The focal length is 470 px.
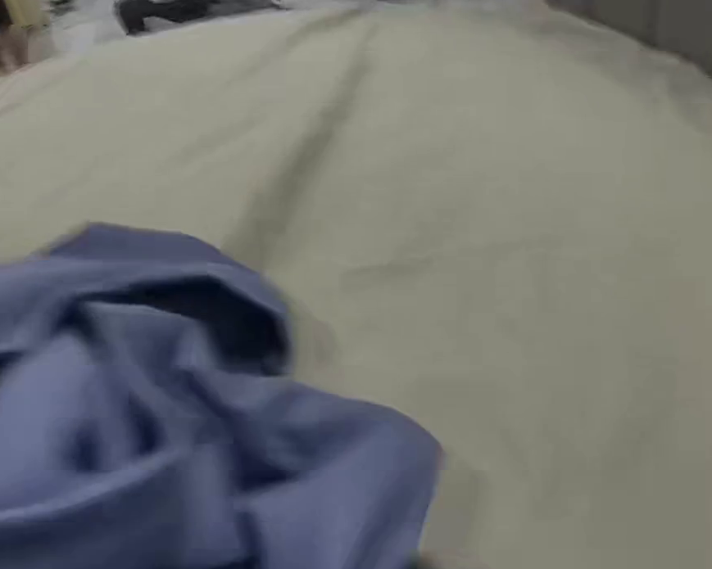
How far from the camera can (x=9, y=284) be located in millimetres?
98

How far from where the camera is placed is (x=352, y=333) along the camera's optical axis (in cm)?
15.7

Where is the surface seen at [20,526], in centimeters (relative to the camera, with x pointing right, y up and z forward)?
(-5.4, -3.8, 5.4)

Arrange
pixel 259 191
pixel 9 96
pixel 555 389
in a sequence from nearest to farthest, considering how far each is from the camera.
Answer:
pixel 555 389
pixel 259 191
pixel 9 96

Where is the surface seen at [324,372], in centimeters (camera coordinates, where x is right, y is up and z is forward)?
(-1.0, -2.7, 14.2)

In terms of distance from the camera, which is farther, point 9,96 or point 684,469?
point 9,96

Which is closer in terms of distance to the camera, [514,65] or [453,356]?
[453,356]

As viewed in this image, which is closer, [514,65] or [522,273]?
[522,273]

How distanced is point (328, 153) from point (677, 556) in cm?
24.3

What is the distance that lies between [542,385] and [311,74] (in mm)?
332

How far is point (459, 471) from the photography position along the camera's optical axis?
0.121 metres

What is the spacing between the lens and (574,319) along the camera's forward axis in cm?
17.0

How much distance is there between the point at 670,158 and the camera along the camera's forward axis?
0.314m

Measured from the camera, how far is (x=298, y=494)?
3.29 inches

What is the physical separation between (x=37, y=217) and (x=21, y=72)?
544 mm

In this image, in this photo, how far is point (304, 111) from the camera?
1.015 feet

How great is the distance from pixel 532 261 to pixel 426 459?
0.397 feet

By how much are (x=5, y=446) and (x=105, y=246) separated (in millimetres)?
75

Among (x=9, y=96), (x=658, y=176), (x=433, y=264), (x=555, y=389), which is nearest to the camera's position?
(x=555, y=389)

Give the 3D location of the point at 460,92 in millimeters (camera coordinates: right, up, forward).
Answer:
(87, 156, 360)

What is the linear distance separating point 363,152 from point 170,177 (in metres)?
0.107

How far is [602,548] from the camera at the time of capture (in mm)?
104

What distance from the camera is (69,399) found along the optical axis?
79mm
